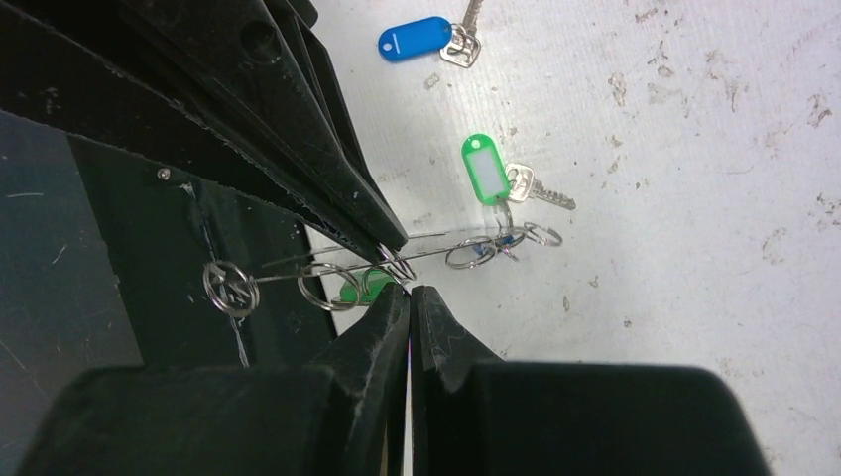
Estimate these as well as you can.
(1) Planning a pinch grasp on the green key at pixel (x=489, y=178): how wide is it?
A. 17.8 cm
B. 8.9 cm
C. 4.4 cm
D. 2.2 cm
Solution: D
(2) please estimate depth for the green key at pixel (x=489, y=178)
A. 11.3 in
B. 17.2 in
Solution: A
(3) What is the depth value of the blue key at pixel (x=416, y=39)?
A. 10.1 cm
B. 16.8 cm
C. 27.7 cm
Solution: C
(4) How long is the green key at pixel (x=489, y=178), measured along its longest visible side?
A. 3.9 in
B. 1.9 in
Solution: B
